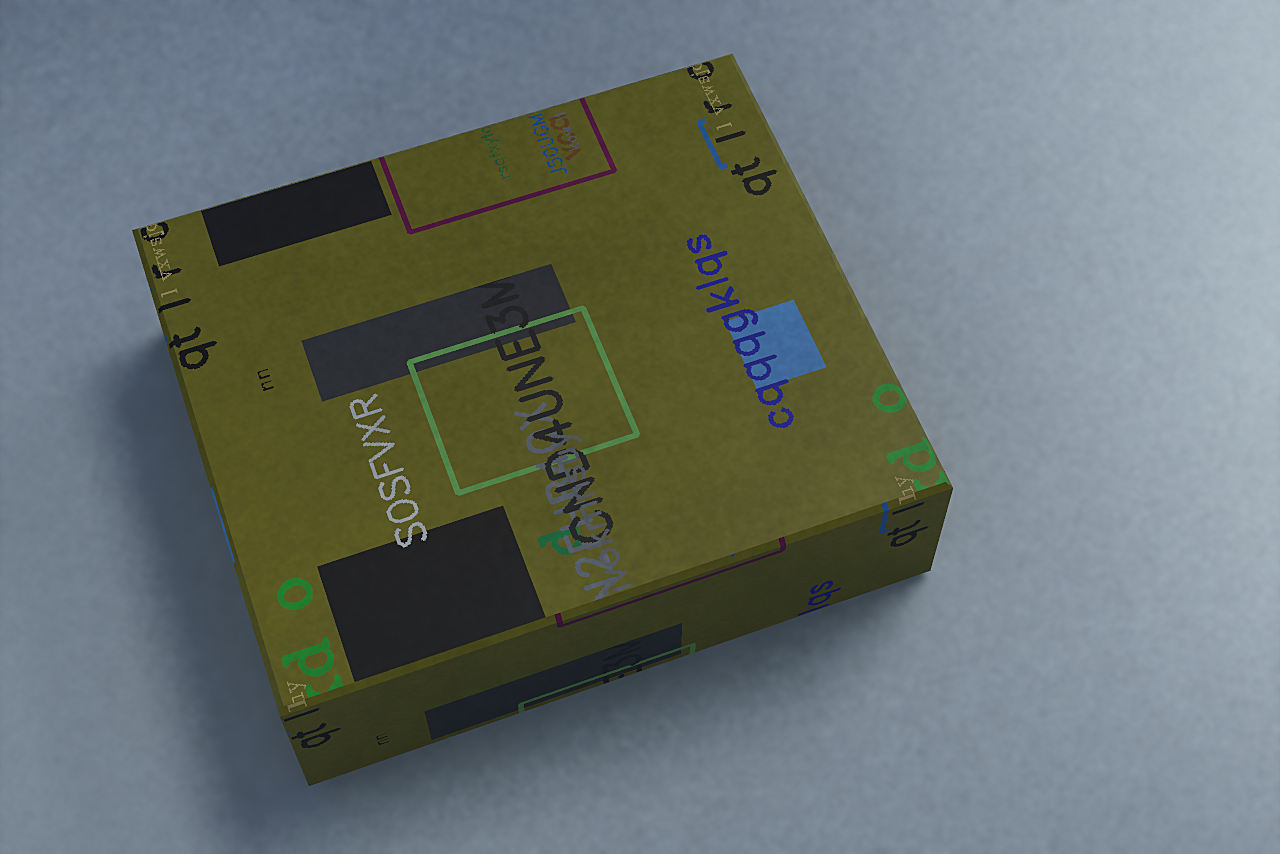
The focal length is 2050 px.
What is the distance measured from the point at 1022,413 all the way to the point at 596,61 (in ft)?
0.290

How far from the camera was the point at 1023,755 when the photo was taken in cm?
26.5

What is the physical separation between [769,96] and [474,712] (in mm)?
113

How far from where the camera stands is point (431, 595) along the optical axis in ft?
0.815

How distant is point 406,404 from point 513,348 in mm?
16

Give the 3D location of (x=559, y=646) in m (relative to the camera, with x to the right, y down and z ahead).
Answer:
(-0.010, 0.027, 0.254)

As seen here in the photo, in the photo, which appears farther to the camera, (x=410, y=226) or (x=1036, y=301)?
(x=1036, y=301)

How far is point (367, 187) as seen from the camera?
279 millimetres

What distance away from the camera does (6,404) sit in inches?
11.47

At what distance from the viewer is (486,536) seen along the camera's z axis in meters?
0.252

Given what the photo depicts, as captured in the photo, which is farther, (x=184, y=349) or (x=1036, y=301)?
(x=1036, y=301)

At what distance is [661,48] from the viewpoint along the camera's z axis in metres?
0.323

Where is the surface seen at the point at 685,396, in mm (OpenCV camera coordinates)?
(6, -4, 262)

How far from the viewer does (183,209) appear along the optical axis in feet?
1.011

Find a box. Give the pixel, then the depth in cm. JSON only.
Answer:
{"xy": [535, 412], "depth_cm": 26.1}

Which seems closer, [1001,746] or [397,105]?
[1001,746]

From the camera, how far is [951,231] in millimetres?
306
